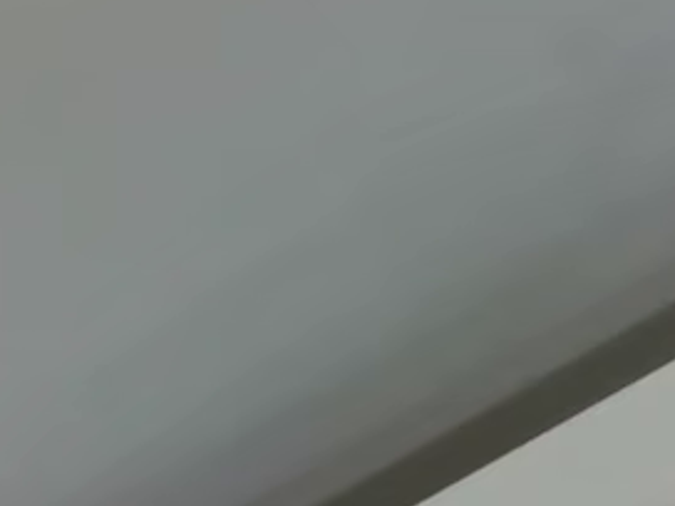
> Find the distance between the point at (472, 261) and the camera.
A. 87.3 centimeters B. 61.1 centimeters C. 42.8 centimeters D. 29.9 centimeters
B
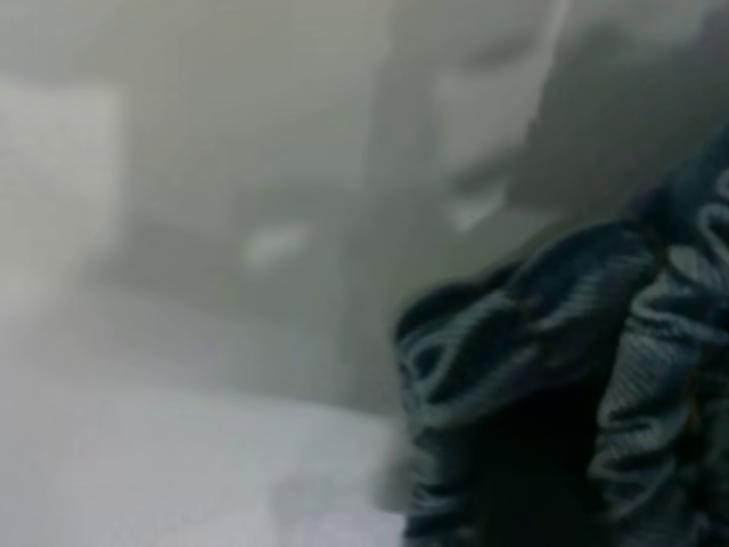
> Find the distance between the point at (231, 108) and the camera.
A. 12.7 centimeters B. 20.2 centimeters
A
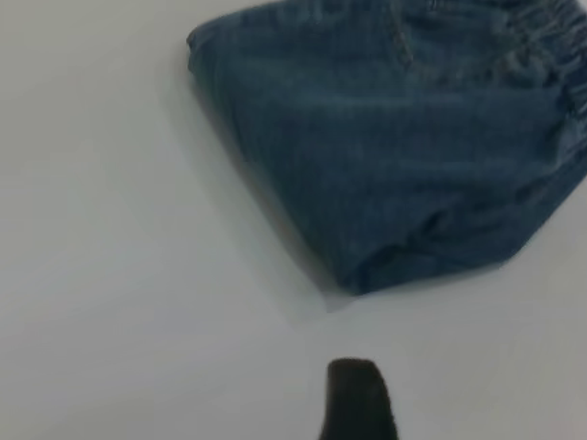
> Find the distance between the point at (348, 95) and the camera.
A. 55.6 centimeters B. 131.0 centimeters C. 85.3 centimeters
A
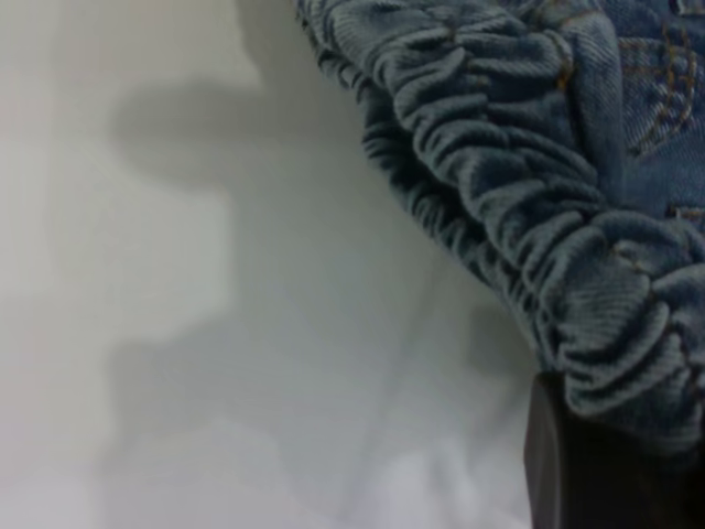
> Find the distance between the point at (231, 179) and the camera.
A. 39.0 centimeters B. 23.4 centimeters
B
